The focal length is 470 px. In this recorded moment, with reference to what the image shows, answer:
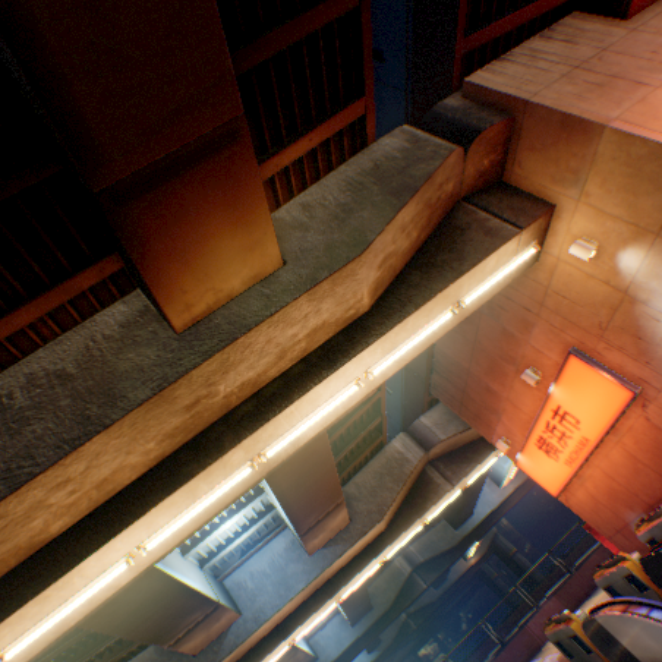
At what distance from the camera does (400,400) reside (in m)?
22.5

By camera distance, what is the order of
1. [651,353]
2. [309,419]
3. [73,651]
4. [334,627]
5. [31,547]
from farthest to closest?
[334,627] > [73,651] > [651,353] > [309,419] > [31,547]

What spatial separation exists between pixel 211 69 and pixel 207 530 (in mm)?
13528

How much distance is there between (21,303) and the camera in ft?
22.2

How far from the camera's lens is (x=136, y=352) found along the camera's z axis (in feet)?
22.9

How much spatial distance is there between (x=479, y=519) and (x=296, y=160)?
38.0 meters

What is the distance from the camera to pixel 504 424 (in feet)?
53.6

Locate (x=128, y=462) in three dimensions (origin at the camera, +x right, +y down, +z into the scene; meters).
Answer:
(-3.12, 2.02, 6.85)

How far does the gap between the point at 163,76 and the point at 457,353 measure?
13.1 metres

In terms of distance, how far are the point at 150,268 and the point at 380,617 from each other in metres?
38.1

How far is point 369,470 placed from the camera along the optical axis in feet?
65.2

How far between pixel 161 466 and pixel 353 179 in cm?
621

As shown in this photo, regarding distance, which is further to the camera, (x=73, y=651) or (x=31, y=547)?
(x=73, y=651)

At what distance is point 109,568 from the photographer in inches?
275

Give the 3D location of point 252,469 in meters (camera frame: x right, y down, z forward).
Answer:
(-1.37, 2.41, 7.91)

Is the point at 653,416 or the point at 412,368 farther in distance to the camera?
the point at 412,368

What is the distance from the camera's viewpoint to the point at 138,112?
16.7 feet

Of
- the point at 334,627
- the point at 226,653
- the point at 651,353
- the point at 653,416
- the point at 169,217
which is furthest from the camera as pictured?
the point at 334,627

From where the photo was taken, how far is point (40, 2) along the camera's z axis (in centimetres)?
405

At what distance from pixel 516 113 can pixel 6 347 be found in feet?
33.2

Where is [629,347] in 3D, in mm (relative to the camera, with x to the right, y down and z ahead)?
(6342, 400, 10639)

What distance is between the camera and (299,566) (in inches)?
698

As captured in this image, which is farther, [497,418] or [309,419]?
[497,418]
